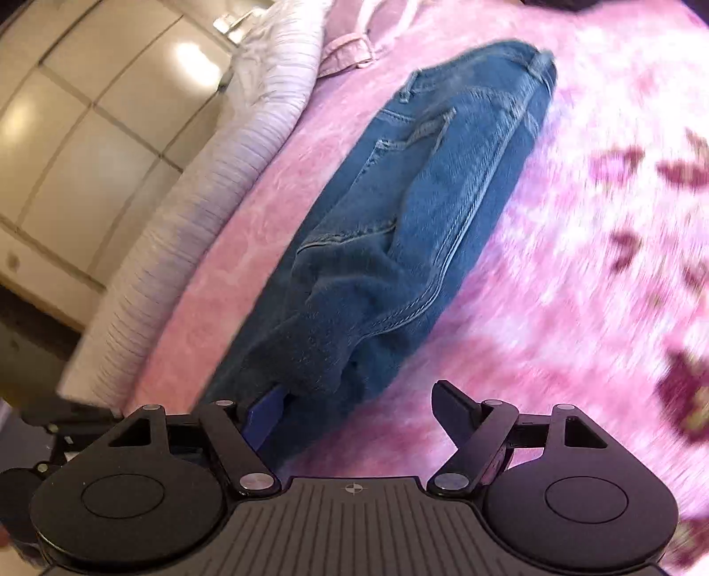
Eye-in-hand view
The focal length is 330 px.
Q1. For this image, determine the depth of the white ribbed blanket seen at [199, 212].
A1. Approximately 60.2cm

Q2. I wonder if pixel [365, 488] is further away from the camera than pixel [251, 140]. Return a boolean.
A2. False

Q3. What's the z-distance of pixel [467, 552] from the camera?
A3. Approximately 3.9cm

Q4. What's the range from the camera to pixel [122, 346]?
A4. Approximately 57.6cm

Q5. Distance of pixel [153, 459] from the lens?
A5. Approximately 6.0cm

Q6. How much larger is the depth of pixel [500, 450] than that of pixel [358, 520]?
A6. Approximately 2.1cm

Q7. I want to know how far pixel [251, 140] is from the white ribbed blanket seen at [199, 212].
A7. Approximately 18.6cm

